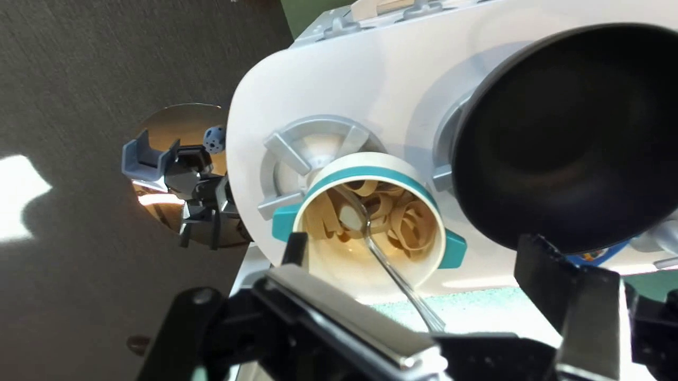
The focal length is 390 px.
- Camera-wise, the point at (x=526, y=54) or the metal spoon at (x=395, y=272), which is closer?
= point at (x=526, y=54)
